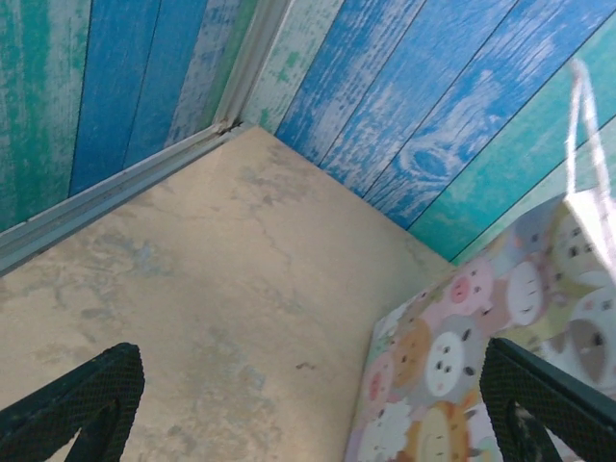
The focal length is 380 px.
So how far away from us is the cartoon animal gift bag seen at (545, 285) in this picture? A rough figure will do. The z-distance from the camera to the cartoon animal gift bag seen at (545, 285) is 23 cm.
